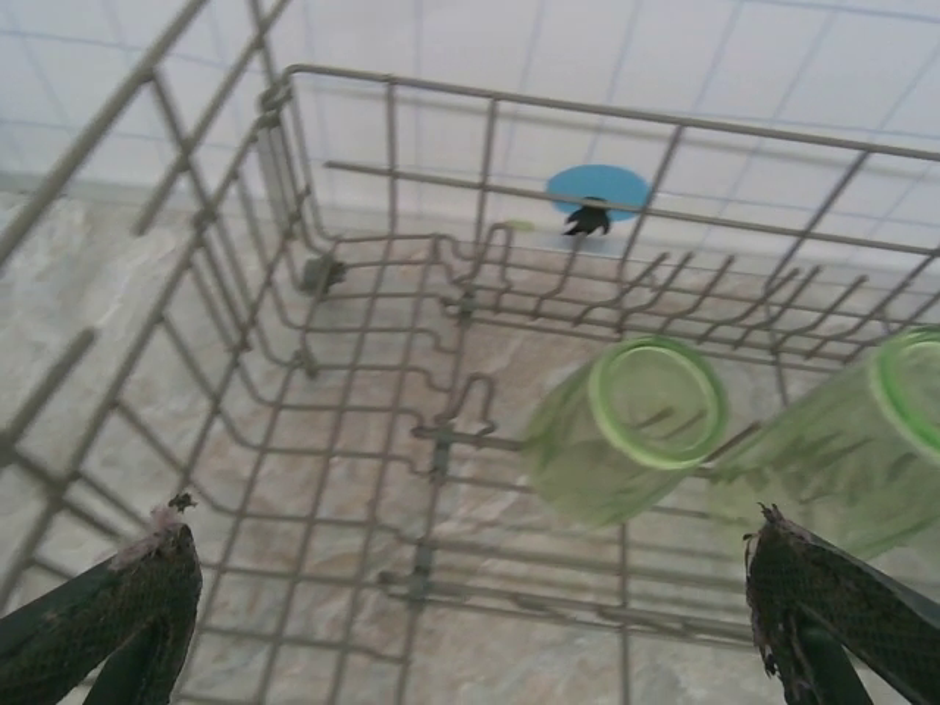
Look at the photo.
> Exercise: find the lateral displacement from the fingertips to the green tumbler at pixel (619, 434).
It comes to 62mm to the right.
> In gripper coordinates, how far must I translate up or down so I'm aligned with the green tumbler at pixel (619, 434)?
You'd move 70mm down.
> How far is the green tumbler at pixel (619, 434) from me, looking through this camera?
Around 246mm.
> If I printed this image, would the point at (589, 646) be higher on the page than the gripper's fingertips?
No.
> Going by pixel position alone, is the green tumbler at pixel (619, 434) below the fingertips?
No.
